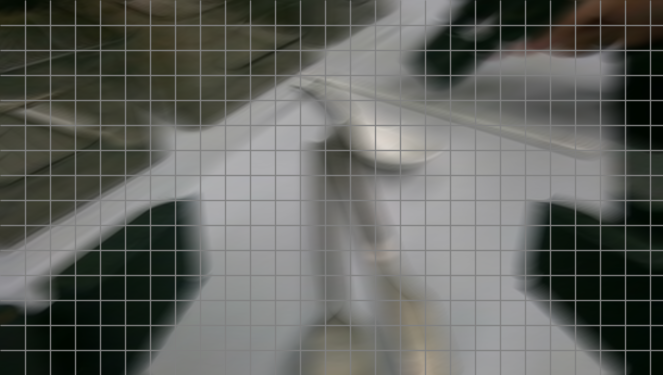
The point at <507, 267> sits 18.5 centimetres from the camera.
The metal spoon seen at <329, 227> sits 18.7 centimetres from the camera.
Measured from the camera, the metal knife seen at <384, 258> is 17.8 centimetres away.
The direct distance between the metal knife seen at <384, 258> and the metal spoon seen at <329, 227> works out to 3.4 centimetres.
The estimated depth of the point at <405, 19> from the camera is 41.9 centimetres.
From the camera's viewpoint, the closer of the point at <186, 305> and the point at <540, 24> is the point at <186, 305>.
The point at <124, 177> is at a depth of 19.9 centimetres.
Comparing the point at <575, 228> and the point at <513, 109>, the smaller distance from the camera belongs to the point at <575, 228>.
